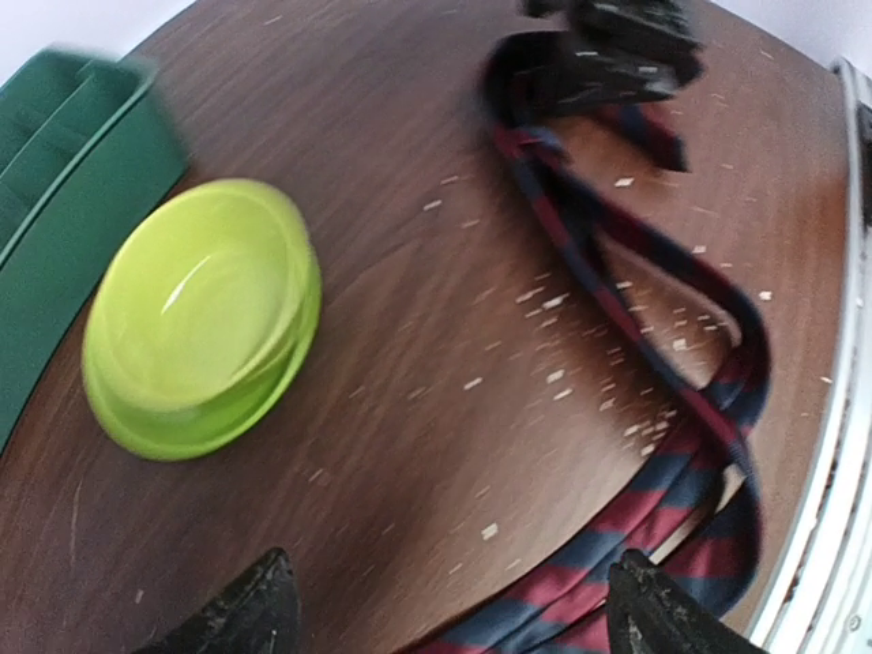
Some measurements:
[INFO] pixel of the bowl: (198,314)
